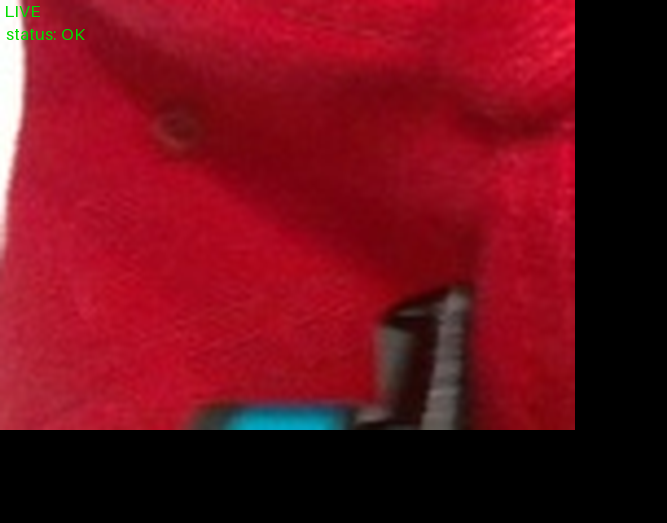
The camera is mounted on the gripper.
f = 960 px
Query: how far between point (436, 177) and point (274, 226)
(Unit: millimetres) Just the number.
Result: 21
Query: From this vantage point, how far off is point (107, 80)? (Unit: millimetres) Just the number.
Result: 116
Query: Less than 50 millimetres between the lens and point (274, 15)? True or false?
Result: False.
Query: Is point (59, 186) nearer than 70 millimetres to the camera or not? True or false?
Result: False.
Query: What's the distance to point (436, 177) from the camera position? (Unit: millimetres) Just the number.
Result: 92
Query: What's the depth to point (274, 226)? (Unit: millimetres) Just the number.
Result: 106
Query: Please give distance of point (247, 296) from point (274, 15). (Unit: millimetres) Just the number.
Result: 29
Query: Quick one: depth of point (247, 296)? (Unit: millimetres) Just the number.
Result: 106
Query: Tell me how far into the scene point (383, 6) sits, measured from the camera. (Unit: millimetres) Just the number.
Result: 94
